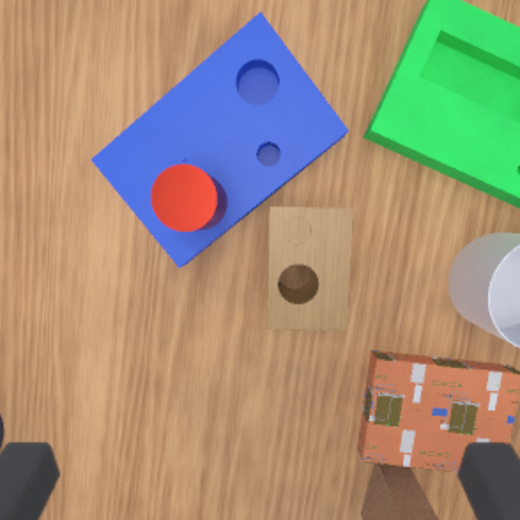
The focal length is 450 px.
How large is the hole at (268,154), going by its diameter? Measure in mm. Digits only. 18
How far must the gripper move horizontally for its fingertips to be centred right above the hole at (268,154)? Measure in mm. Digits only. 99
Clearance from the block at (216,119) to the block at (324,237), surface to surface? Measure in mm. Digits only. 8
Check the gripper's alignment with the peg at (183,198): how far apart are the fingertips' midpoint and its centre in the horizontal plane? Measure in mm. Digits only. 85
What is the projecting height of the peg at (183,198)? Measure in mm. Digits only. 58
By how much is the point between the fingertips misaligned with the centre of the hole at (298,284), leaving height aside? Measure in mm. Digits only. 20
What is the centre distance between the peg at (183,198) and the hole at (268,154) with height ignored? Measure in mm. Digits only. 62
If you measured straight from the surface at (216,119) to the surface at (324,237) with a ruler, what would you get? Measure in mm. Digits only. 122
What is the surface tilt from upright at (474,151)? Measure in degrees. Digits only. 90
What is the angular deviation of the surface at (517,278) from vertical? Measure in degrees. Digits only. 90
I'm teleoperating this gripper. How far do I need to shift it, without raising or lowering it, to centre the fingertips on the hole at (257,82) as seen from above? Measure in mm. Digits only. 150
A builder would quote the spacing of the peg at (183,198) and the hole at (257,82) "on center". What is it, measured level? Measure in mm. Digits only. 95
